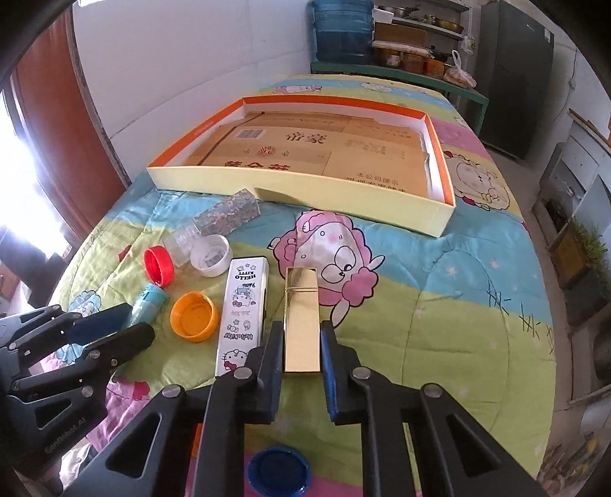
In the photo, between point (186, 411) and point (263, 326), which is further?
point (263, 326)

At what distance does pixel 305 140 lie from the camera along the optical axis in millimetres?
245

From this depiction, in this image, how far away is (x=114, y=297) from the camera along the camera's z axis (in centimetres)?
15.0

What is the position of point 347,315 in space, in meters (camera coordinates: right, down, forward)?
(0.026, 0.028, 0.133)

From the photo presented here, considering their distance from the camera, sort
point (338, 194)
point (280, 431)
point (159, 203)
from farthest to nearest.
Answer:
point (159, 203)
point (338, 194)
point (280, 431)

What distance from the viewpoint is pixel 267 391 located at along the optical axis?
0.238 ft

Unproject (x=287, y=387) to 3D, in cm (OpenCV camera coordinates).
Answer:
(-0.8, 6.3, 11.2)

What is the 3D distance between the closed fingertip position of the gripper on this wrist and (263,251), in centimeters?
6.5

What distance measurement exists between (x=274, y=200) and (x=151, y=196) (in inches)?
6.23

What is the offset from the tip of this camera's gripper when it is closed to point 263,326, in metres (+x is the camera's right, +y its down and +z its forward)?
(-0.023, -0.003, 0.000)

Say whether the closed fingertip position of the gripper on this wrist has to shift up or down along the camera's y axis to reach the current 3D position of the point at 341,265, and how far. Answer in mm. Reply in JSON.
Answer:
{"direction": "up", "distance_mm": 37}

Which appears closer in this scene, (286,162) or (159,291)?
(159,291)

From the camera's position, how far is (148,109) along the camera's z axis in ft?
0.763

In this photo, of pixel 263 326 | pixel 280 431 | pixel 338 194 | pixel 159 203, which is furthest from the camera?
pixel 159 203

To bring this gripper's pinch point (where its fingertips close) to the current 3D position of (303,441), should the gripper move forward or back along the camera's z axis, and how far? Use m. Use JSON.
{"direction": "back", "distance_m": 0.034}

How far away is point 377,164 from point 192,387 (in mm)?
246

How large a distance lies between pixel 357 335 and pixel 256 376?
0.068 m

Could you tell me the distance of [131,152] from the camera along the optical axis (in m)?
0.237

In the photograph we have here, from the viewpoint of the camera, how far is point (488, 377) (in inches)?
3.93

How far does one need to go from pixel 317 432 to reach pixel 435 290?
0.371 ft

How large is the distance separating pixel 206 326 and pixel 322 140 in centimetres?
23.0

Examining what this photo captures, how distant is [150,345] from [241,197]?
12.9 cm

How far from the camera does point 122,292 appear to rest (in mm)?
152

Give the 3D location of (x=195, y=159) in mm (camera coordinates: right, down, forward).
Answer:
(-135, -134, 250)

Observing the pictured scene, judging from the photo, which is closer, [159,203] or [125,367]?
[125,367]

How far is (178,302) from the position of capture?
0.438 ft

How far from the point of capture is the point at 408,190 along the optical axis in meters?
0.192
